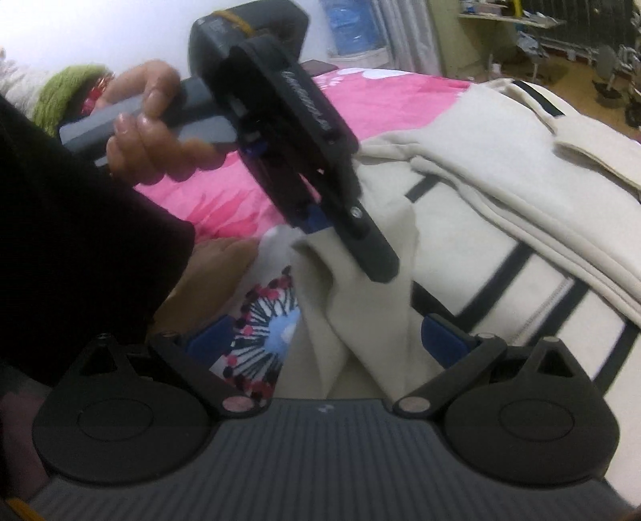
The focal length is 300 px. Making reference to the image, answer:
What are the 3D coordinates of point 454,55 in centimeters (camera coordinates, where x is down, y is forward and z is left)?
(-120.5, 145.3, -80.6)

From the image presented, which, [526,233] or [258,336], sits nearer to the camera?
[526,233]

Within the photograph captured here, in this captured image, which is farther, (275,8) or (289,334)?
(289,334)

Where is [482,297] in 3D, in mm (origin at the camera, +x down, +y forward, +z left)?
(32, 177, -104)

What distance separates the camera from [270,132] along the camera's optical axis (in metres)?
0.148

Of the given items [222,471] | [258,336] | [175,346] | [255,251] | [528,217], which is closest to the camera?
[222,471]

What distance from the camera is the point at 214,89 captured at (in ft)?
0.500

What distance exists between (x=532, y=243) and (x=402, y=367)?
0.431 feet

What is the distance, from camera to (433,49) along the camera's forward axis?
1.278 metres

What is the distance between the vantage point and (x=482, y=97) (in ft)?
1.053

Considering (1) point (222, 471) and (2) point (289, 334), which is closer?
(1) point (222, 471)

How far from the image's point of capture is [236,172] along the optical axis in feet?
1.350

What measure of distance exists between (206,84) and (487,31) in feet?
7.356

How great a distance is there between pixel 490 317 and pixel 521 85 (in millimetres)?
328

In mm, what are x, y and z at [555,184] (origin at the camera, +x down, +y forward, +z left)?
(-57, 201, -201)

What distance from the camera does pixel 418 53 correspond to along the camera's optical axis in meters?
1.292

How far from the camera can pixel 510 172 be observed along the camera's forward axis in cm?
21.6

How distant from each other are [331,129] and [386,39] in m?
1.630

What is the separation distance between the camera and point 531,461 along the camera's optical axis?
3.3cm

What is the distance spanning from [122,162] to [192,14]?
1.435m

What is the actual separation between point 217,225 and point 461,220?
266 millimetres

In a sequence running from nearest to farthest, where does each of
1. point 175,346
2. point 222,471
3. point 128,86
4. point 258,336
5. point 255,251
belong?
point 222,471
point 175,346
point 128,86
point 258,336
point 255,251

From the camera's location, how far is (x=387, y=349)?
16.1 cm
